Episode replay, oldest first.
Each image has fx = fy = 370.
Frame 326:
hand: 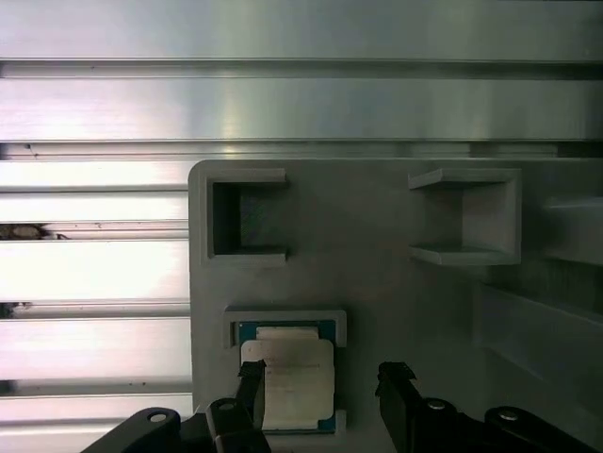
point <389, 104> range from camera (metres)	0.19
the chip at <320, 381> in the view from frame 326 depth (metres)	0.17
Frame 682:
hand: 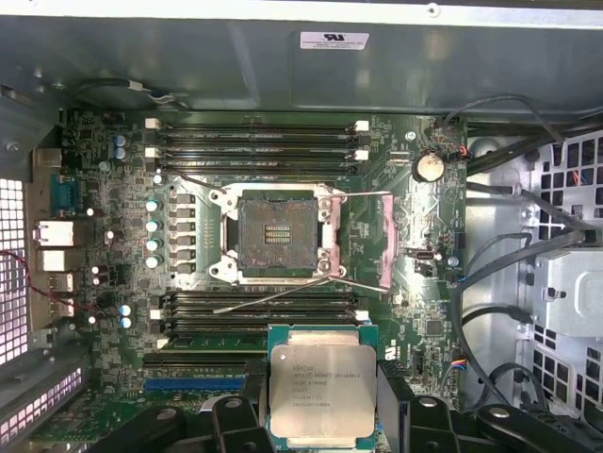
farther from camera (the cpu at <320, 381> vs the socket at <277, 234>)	socket
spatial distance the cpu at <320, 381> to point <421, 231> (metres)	0.17
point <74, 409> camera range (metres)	0.24
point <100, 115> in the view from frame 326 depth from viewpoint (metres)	0.18
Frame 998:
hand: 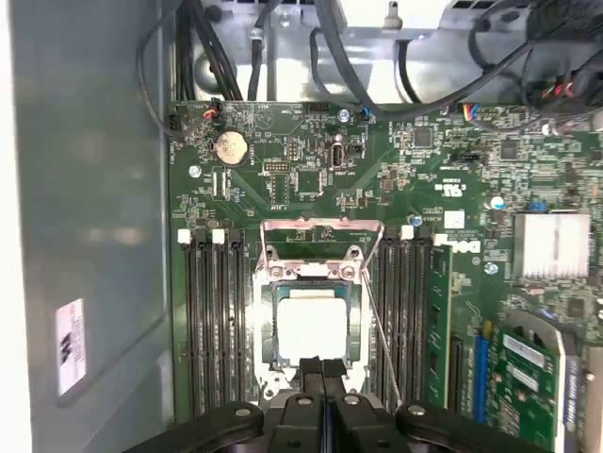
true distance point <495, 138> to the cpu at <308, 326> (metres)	0.17
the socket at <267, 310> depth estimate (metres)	0.24
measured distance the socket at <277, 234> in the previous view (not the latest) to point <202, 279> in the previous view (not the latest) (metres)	0.07
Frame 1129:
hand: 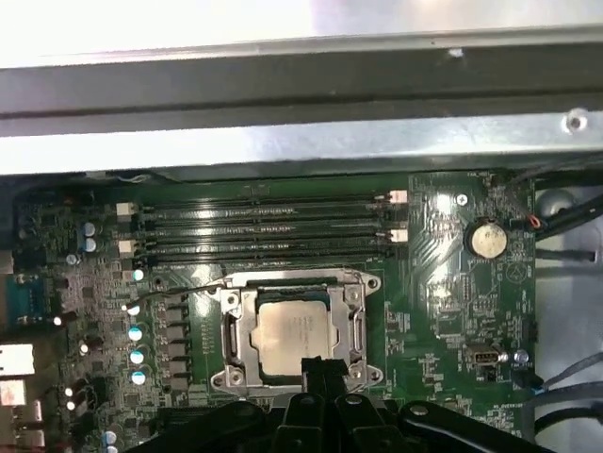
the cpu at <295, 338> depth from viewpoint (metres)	0.21
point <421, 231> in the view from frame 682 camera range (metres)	0.29
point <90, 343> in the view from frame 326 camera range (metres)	0.19
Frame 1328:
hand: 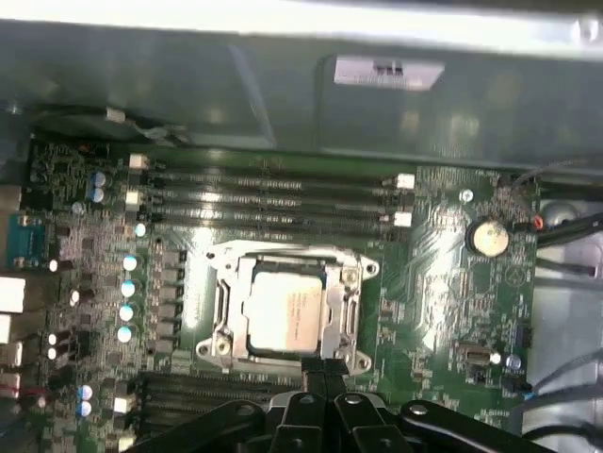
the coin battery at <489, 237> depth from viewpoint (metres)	0.21
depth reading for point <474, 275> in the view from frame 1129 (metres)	0.22
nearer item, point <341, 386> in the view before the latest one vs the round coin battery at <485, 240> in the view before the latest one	point <341, 386> in the view before the latest one
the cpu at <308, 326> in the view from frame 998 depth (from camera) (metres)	0.24
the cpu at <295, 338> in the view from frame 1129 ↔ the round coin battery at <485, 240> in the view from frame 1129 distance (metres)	0.12
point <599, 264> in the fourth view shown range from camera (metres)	0.23
